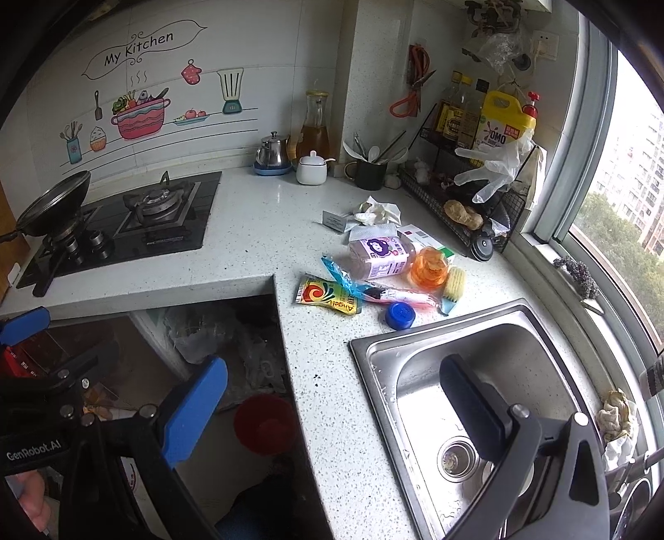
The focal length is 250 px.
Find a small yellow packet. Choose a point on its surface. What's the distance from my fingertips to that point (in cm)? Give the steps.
Where the fingertips would meet: pixel (336, 352), depth ≈ 12.9 cm
Small yellow packet: pixel (319, 291), depth ≈ 38.1 cm
Ahead = object depth - fingertip depth = 38.1 - 12.9 = 25.2 cm
Right of the fingertips ≈ -2.3 cm
Down from the fingertips ≈ -2.4 cm
Total distance = sqrt(ahead^2 + right^2 + down^2) = sqrt(25.2^2 + (-2.3)^2 + (-2.4)^2) = 25.4 cm
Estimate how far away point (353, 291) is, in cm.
37.0
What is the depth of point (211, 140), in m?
0.667
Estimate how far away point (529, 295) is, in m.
0.446
